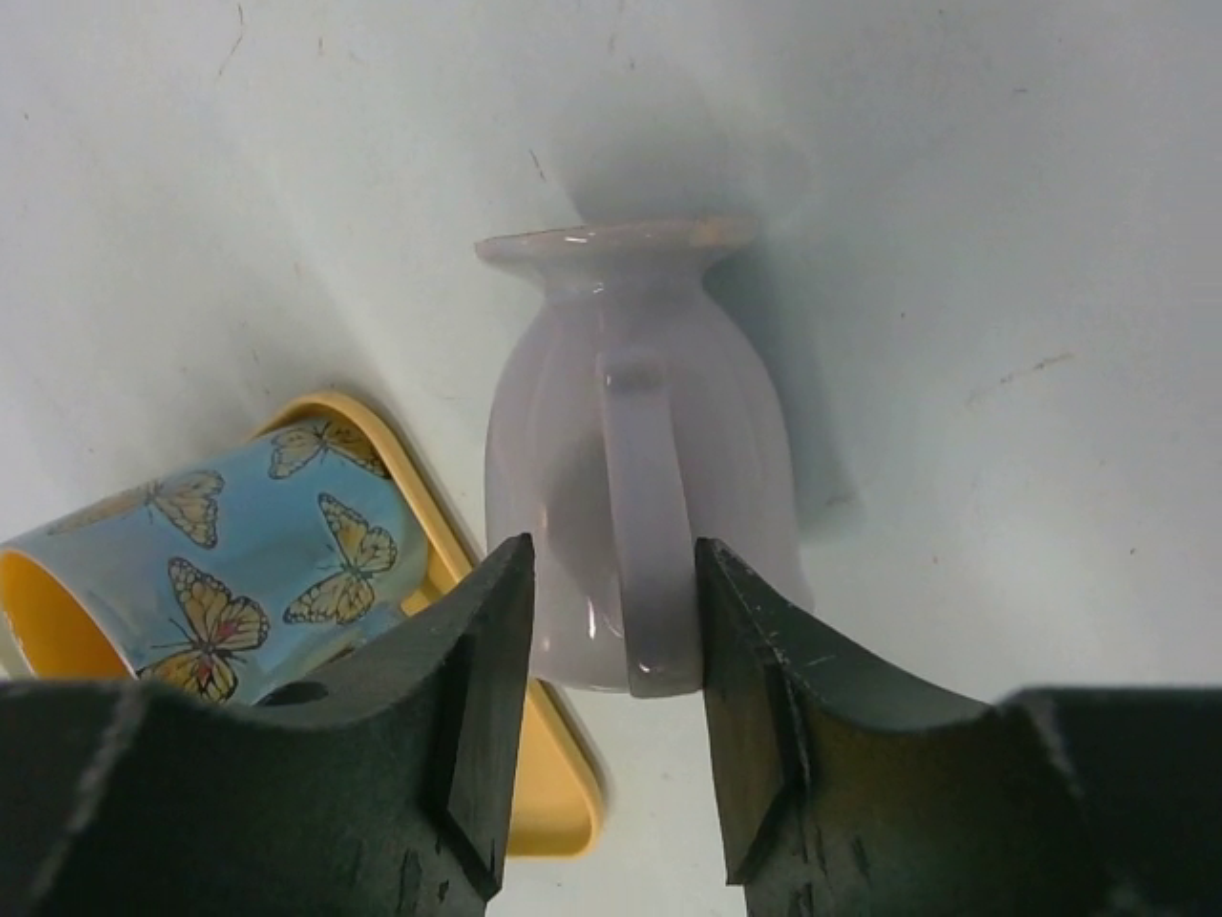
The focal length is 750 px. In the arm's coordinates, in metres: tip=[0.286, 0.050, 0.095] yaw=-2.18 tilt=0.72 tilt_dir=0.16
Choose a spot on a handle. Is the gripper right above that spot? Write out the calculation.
Handle: at (655, 558)
Spot straight below the gripper: (613, 548)
Offset right in the picture ≈ 0.015 m
Offset up in the picture ≈ 0.007 m
Picture right, in the arm's axes = (cos(yaw), sin(yaw)) = (cos(-2.18), sin(-2.18)) = (-0.572, -0.820)
Picture up, in the arm's axes = (-sin(yaw), cos(yaw)) = (0.820, -0.572)
Move = offset right × picture right + offset up × picture up = 0.015 × (-0.572, -0.820) + 0.007 × (0.820, -0.572) = (-0.003, -0.016) m
Goal = tip + move = (0.286, 0.050) + (-0.003, -0.016) = (0.283, 0.034) m
Length of the move = √((-0.003)² + (-0.016)²) = 0.016 m
Lined up (within 0.02 m)? 0.016 < 0.02, so yes
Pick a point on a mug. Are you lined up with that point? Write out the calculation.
Mug: at (243, 568)
Spot straight below the gripper: (613, 548)
Offset right in the picture ≈ -0.131 m
Offset up in the picture ≈ -0.043 m
Picture right, in the arm's axes = (cos(yaw), sin(yaw)) = (cos(-2.18), sin(-2.18)) = (-0.572, -0.820)
Picture up, in the arm's axes = (-sin(yaw), cos(yaw)) = (0.820, -0.572)
Move = offset right × picture right + offset up × picture up = -0.131 × (-0.572, -0.820) + (-0.043) × (0.820, -0.572) = (0.040, 0.132) m
Goal = tip + move = (0.286, 0.050) + (0.040, 0.132) = (0.326, 0.182) m
Length of the move = √(0.040² + 0.132²) = 0.138 m
Lined up (within 0.02 m)? 0.138 ≥ 0.02, so no
